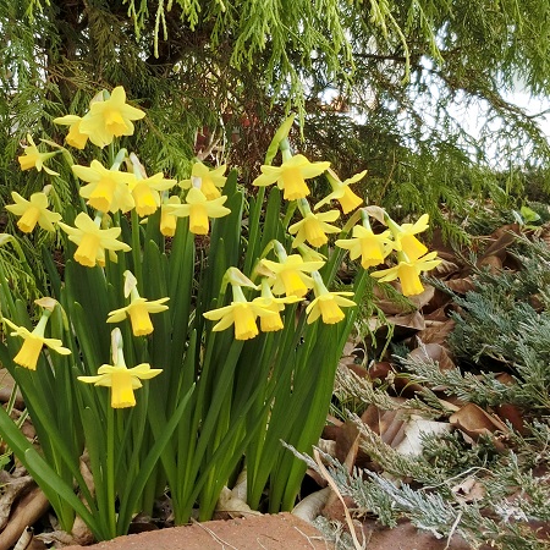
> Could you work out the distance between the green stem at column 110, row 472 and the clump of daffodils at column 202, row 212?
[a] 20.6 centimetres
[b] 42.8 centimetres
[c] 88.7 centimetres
a
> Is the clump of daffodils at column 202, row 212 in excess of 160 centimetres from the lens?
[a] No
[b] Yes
a
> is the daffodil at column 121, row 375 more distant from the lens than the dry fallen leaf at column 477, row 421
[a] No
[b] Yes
a
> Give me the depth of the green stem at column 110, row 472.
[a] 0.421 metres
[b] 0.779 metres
b
